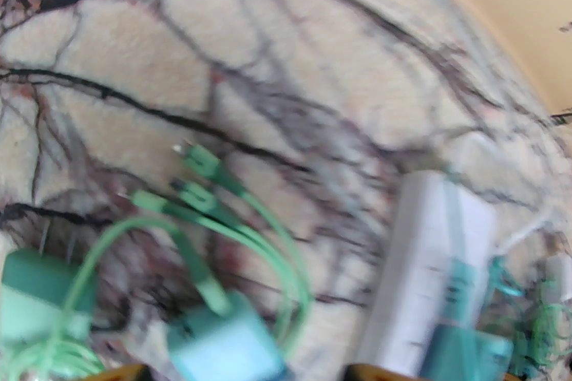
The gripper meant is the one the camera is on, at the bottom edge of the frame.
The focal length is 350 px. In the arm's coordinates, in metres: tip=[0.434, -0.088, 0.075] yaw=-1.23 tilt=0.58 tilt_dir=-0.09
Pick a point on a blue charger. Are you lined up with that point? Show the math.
Blue charger: at (225, 352)
Spot straight below the gripper: (207, 337)
Gap right in the image ≈ 0.006 m
Gap up in the image ≈ -0.006 m
Image right, in the arm's axes = (cos(yaw), sin(yaw)) = (cos(-1.23), sin(-1.23)) = (0.334, -0.942)
Image up, in the arm's axes = (-sin(yaw), cos(yaw)) = (0.942, 0.334)
Move = gap right * image right + gap up * image up = 0.006 * (0.334, -0.942) + (-0.006) * (0.942, 0.334) = (-0.004, -0.008) m
Target = tip + move = (0.434, -0.088) + (-0.004, -0.008) = (0.430, -0.096) m
Length of the move = sqrt((-0.004)^2 + (-0.008)^2) = 0.009 m
Lined up (within 0.02 m)? 0.009 < 0.02, so yes
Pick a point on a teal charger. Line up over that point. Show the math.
Teal charger: at (34, 293)
Spot straight below the gripper: (207, 337)
Gap right in the image ≈ -0.069 m
Gap up in the image ≈ 0.016 m
Image right, in the arm's axes = (cos(yaw), sin(yaw)) = (cos(-1.23), sin(-1.23)) = (0.334, -0.942)
Image up, in the arm's axes = (-sin(yaw), cos(yaw)) = (0.942, 0.334)
Move = gap right * image right + gap up * image up = -0.069 * (0.334, -0.942) + 0.016 * (0.942, 0.334) = (-0.008, 0.070) m
Target = tip + move = (0.434, -0.088) + (-0.008, 0.070) = (0.426, -0.018) m
Length of the move = sqrt((-0.008)^2 + 0.070^2) = 0.070 m
Lined up already (within 0.02 m)? 0.070 >= 0.02, so no
